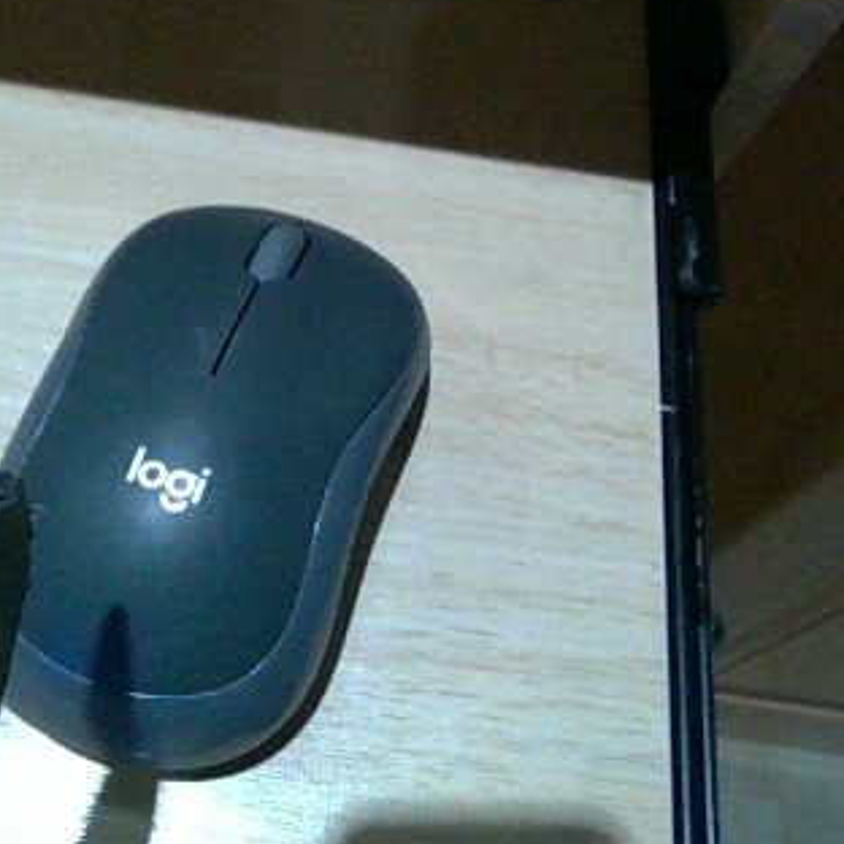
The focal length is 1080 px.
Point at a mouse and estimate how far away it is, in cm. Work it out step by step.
Location: (239, 369)
Endpoints: (98, 761), (284, 216)
Size in the image = √((284 − 98)² + (761 − 216)²) = 576 px
Actual size ≈ 9.0 cm
Depth = focal length × actual size ÷ size in the image = 1080 × 9.0 ÷ 576 = 16.9 cm
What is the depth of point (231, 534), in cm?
15.6
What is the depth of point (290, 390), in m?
0.170
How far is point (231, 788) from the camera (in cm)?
16.4
